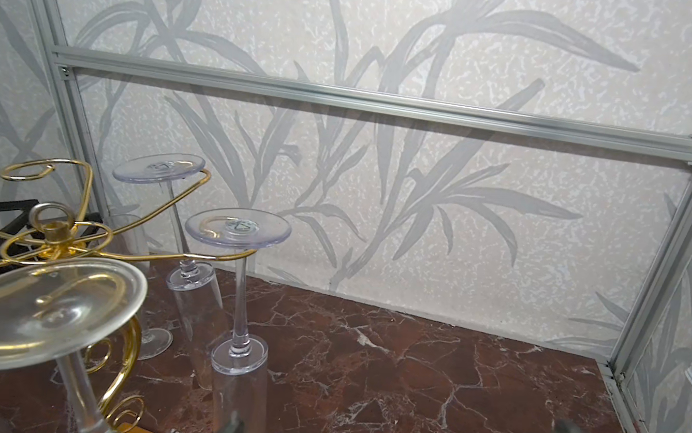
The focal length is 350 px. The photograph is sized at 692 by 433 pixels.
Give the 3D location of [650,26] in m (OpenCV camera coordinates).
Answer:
(0.438, -0.256, 0.458)

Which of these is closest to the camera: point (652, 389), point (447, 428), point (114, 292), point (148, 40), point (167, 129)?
point (114, 292)

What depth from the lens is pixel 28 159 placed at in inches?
32.06

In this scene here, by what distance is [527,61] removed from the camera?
0.530m

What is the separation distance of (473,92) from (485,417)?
48.8 cm

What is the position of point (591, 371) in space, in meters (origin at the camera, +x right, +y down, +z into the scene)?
(0.448, 0.265, 0.569)

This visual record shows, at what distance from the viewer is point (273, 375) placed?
0.571 m

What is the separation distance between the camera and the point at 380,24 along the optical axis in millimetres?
593

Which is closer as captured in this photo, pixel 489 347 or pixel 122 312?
pixel 122 312

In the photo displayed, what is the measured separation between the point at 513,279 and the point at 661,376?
0.914 feet

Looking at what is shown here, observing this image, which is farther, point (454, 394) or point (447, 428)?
point (454, 394)

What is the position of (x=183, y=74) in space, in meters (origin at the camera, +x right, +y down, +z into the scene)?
(-0.296, -0.247, 0.718)

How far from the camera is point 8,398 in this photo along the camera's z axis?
543 mm

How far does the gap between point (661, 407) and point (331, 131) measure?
28.73 inches

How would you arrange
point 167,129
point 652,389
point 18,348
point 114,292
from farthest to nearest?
point 167,129, point 652,389, point 114,292, point 18,348

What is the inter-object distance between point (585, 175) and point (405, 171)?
1.033ft

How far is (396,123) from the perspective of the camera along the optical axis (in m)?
0.638

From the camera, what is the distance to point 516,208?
0.609 m

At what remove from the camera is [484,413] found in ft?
1.645

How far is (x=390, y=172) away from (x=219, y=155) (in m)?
0.371

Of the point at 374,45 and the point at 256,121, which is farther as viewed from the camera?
the point at 256,121

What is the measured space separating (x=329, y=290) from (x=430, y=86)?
464 mm

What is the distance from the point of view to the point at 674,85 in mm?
467
